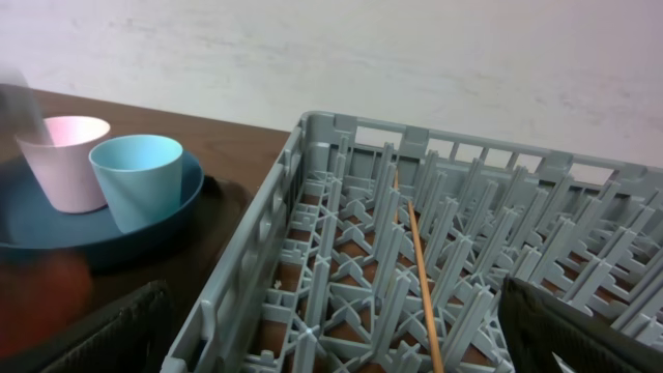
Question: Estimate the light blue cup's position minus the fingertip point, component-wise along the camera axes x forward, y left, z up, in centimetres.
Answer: (24.1, 19.2, 6.0)

